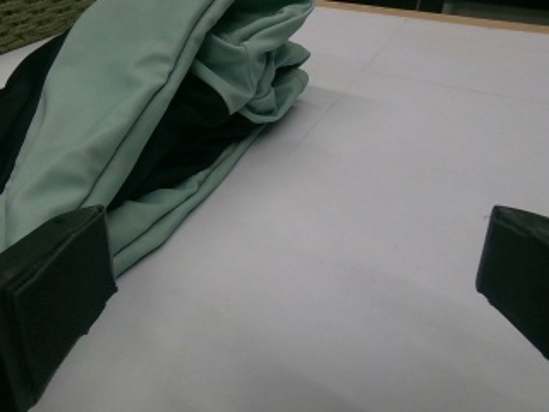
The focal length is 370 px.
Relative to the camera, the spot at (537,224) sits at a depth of 8 cm.
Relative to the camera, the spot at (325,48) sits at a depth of 34 cm.
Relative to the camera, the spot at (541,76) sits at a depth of 29 cm.
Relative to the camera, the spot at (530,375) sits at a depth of 13 cm.
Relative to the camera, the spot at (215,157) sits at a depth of 20 cm.
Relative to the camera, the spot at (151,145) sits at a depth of 16 cm.
